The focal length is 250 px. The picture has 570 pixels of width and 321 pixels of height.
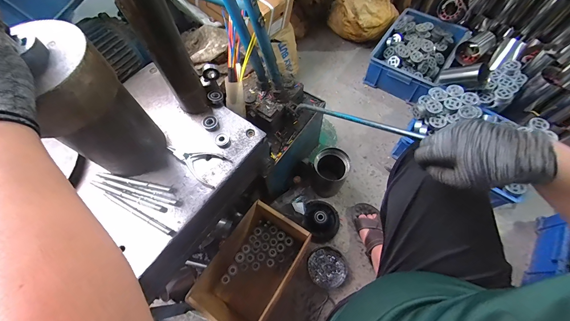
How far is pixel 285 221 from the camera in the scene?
2.376 feet

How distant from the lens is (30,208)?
0.634 ft

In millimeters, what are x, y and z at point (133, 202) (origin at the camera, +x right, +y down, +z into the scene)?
(-290, 81, 489)

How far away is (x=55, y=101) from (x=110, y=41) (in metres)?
0.515

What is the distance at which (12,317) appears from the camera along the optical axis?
152mm

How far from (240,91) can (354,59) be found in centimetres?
87.8

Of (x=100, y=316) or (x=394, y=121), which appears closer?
(x=100, y=316)

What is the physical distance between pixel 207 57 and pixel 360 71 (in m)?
0.825

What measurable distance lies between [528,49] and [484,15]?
26.0cm

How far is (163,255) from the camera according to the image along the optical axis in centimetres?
75.8

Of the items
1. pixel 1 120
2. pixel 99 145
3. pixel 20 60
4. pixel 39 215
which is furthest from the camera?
pixel 99 145

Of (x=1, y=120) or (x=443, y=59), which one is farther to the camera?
(x=443, y=59)

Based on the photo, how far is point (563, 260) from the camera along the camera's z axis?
28.65 inches

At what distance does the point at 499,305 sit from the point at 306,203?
0.679 m

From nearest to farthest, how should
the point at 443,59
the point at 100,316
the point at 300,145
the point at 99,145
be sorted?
the point at 100,316
the point at 99,145
the point at 300,145
the point at 443,59

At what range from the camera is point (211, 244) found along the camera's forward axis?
0.833m

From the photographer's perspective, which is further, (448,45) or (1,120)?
(448,45)

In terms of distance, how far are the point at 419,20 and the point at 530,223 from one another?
948mm

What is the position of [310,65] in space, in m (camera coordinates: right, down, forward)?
(0.132, -0.492, 1.309)

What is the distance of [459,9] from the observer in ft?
3.808

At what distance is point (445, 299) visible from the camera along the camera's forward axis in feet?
1.088

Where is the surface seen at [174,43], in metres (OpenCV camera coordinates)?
(-0.192, -0.205, 0.444)

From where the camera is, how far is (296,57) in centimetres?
118.3
